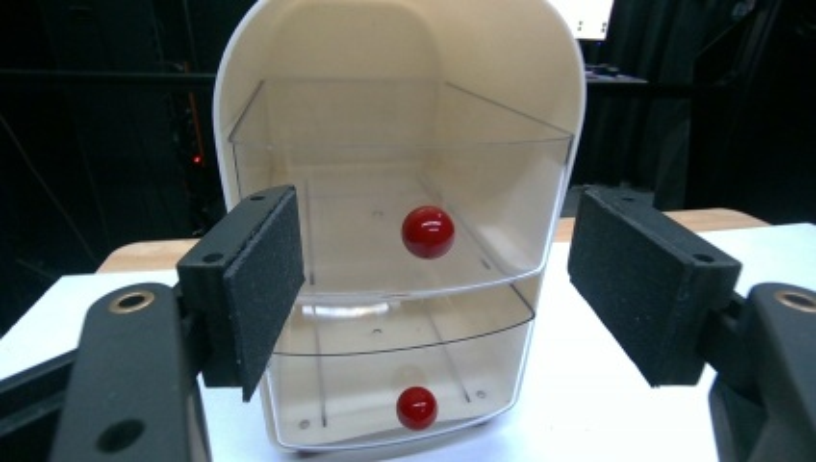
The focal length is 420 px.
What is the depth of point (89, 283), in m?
0.332
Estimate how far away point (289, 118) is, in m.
0.274
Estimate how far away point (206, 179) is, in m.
1.896
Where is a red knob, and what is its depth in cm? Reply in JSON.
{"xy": [430, 231], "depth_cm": 13.1}
